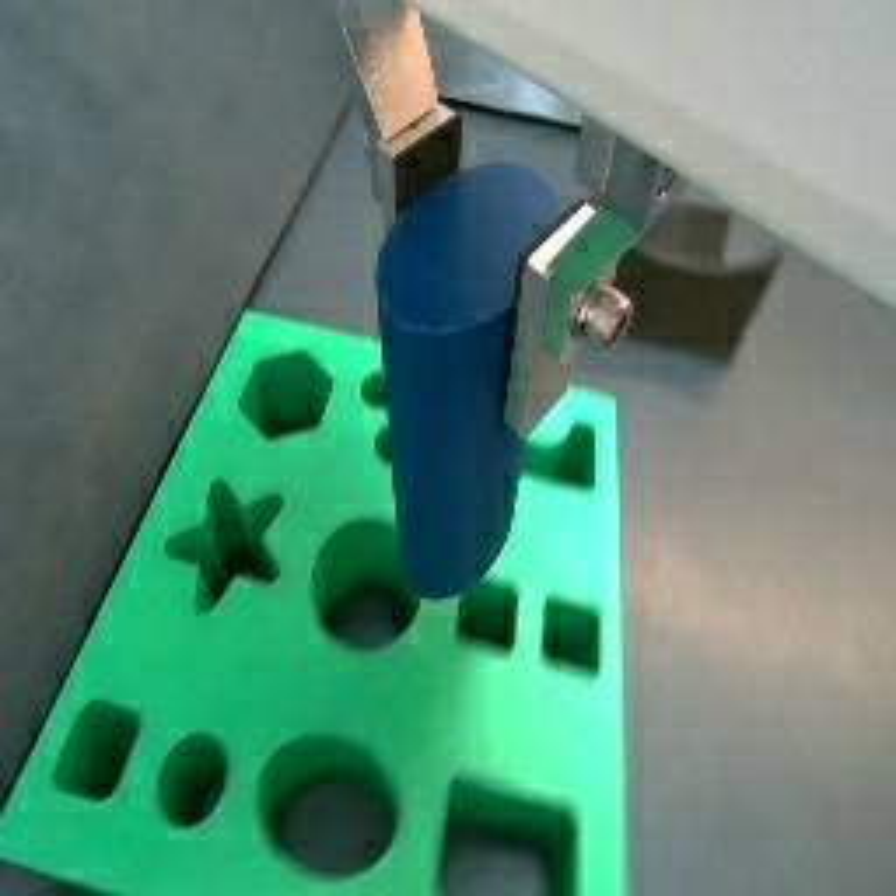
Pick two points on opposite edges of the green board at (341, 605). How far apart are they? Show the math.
True span: about 23.7 cm
Endpoints: (106, 605), (617, 605)
Span in the image = 617 - 106 = 511 px
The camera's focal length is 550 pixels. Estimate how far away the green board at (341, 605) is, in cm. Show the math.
Distance = focal length * true span / span in the image = 550 * 23.7 / 511 = 25.5 cm
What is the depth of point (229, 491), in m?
0.285
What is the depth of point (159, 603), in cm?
24.9
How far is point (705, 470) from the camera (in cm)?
37.1
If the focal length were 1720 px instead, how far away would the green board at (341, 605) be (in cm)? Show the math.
Distance = focal length * true span / span in the image = 1720 * 23.7 / 511 = 79.8 cm
